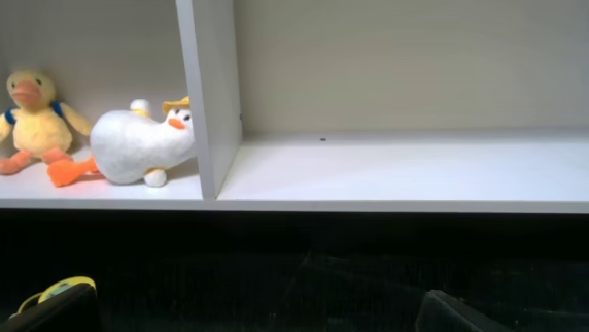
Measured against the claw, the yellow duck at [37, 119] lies left.
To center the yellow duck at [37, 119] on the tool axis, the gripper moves 27.7 centimeters left and 4.6 centimeters down.
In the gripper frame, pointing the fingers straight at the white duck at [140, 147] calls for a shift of 12.2 centimeters left and 4.9 centimeters down.
